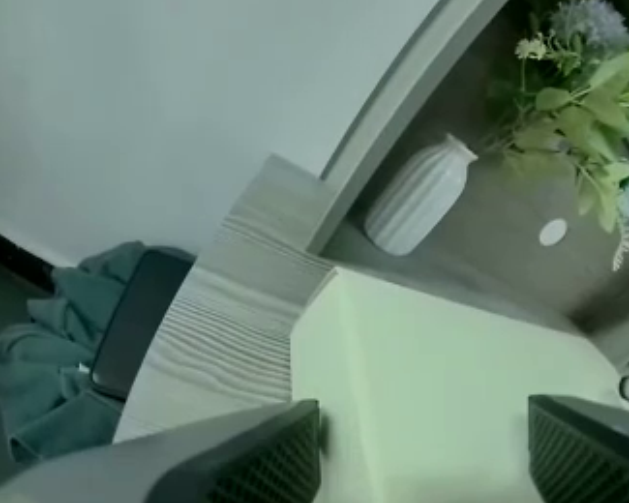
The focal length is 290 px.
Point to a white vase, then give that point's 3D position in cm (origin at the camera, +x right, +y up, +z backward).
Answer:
(420, 198), at (9.3, 4.9, -24.6)

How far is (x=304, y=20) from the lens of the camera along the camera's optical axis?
0.766 feet

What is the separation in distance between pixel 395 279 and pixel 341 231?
2.69 inches

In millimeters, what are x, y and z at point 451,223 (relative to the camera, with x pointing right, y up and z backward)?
(170, 36, -337)

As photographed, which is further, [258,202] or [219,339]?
[258,202]

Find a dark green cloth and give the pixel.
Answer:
(57, 351)

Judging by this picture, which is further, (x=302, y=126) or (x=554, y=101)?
(x=302, y=126)

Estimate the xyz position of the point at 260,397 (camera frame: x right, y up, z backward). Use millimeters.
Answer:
(-30, -71, -142)

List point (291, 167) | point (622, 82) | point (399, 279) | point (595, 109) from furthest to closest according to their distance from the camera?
point (291, 167), point (399, 279), point (595, 109), point (622, 82)

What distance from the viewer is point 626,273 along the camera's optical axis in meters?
0.35

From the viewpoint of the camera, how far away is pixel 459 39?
5.04 inches

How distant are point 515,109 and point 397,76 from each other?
111 millimetres

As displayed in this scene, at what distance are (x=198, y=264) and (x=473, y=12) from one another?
0.21 metres

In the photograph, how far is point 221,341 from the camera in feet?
0.51

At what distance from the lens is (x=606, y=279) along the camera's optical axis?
36.3 centimetres

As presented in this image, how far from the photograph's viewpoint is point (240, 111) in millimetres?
294

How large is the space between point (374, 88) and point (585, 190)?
0.728ft

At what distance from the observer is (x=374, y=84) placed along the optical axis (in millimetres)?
257

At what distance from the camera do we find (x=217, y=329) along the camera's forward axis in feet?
0.52
